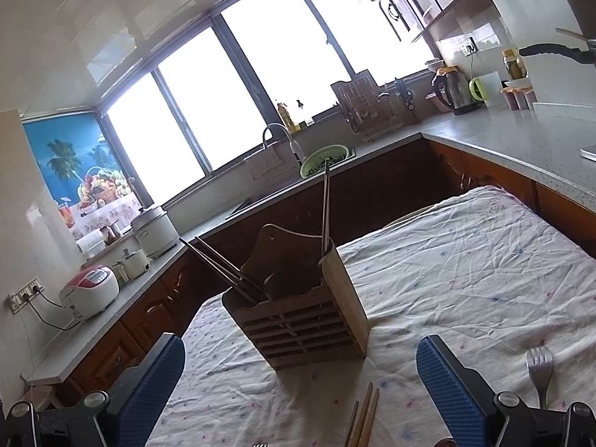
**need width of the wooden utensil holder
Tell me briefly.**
Roughly 15.6 cm.

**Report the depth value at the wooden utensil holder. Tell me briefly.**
I'd estimate 35.0 cm.

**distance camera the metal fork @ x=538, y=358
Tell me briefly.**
Looks like 20.5 cm.

